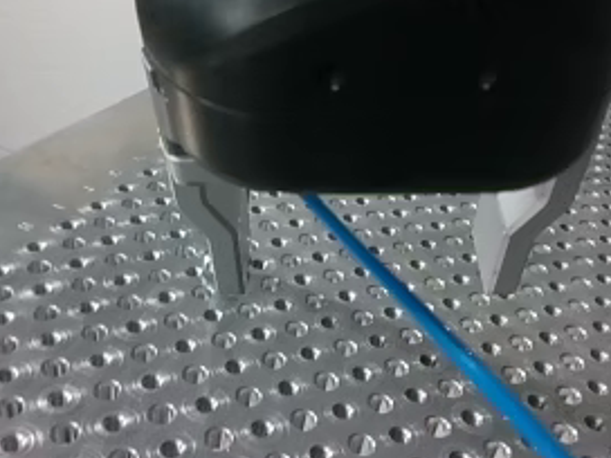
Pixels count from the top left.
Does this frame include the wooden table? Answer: no
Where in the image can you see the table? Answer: (1, 382)
